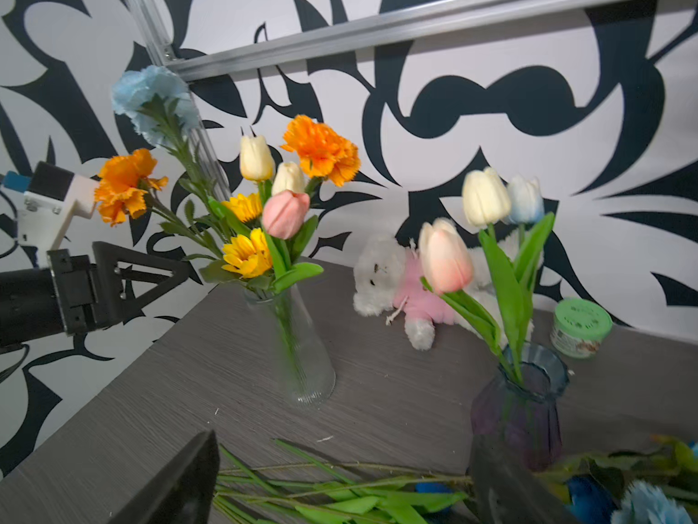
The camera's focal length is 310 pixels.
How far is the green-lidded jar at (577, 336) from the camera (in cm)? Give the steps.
Physical size ≈ 8.1 cm
Edge pixels: (571, 357), (589, 301)
Apparent size = sqrt((589 - 571)^2 + (357 - 301)^2) = 59 px
Depth = focal length * physical size / apparent size = 310 * 8.1 / 59 = 42.6 cm
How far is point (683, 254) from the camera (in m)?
0.402
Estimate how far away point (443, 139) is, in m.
0.477
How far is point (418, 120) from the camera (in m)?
0.479
